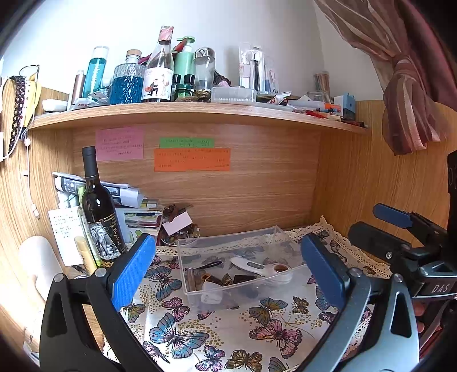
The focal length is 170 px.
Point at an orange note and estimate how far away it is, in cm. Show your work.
Position in the image: (167, 159)
Opposite edges: (154, 160), (229, 159)
Apparent size = sqrt((229 - 154)^2 + (160 - 159)^2) = 75 px
Physical size: about 20.7 cm
Depth = focal length * physical size / apparent size = 170 * 20.7 / 75 = 46.9 cm
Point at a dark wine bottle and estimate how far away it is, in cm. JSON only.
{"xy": [97, 203], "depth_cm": 24.7}
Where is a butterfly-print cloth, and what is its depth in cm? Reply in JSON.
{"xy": [302, 320], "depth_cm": 22.1}
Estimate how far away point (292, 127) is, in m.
0.44
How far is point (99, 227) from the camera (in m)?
0.25
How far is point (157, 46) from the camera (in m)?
0.22
